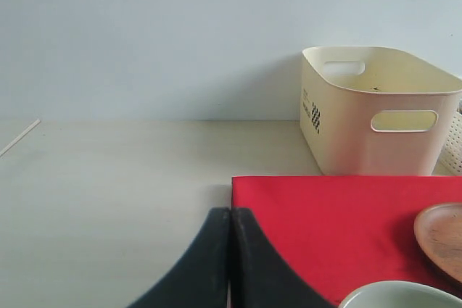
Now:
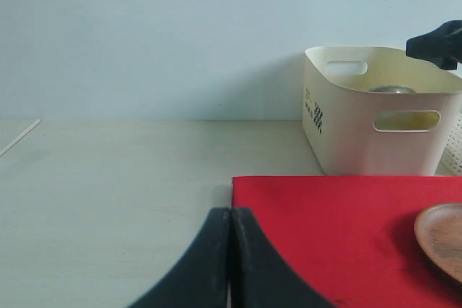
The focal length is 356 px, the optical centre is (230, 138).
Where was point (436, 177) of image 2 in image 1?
[436, 176]
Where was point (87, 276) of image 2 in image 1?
[85, 278]
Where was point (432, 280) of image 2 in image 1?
[432, 280]
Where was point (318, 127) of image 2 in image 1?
[316, 127]
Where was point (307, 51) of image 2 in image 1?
[304, 51]
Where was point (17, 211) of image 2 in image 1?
[13, 213]
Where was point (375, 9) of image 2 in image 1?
[372, 9]
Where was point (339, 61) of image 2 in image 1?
[337, 61]
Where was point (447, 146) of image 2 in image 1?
[447, 145]
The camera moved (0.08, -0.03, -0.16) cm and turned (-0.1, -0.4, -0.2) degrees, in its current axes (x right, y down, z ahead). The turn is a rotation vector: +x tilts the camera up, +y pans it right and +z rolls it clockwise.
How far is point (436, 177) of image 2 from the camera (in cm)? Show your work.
Same point in image 1: (436, 176)
Lens distortion: small
Corrected for the turn = (436, 176) rotated by (0.1, 0.4, 0.2) degrees = (439, 176)
Parallax in x = 439 - 436 = 3 px, too small to triangulate
Estimated depth ~ 46.5 cm
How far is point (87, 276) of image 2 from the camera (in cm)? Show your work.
Same point in image 1: (85, 278)
Lens distortion: small
Corrected for the turn = (85, 278) rotated by (0.1, 0.4, 0.2) degrees = (88, 276)
Parallax in x = 88 - 87 = 1 px, too small to triangulate
Estimated depth ~ 35.1 cm
